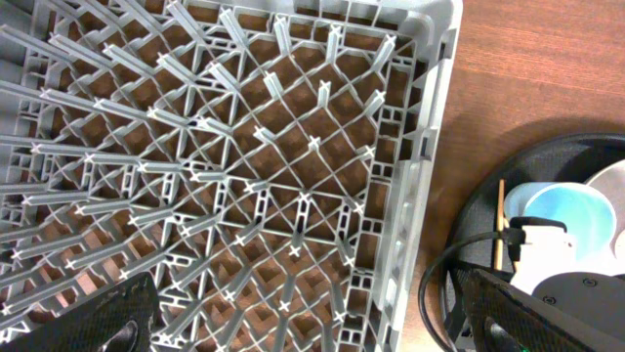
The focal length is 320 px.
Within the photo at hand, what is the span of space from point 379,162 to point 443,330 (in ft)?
0.727

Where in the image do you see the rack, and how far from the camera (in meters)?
(244,147), 0.392 meters

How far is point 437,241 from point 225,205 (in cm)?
26.5

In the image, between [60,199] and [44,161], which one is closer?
[60,199]

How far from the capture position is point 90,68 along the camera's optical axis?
400 millimetres

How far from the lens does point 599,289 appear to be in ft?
0.622

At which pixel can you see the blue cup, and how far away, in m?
[565,211], 0.324 m

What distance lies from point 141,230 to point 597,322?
427 mm

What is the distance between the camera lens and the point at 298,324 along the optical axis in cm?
39.4

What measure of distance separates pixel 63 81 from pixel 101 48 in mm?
65

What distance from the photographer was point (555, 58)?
384 millimetres

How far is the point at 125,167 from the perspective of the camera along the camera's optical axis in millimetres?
388

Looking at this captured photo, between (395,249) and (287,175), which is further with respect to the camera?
(287,175)

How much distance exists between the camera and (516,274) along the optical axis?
0.895 feet

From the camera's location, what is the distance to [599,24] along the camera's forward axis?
1.265ft

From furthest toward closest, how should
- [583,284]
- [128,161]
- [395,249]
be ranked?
[128,161]
[395,249]
[583,284]

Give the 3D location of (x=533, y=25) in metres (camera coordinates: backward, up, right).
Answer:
(-0.384, 0.185, 0.269)

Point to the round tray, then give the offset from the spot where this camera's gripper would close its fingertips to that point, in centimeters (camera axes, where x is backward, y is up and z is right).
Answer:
(489,196), offset (-28.9, 1.0, 21.5)

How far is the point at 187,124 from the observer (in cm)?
38.6

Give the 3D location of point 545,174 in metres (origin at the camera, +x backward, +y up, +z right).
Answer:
(-0.377, 0.003, 0.277)
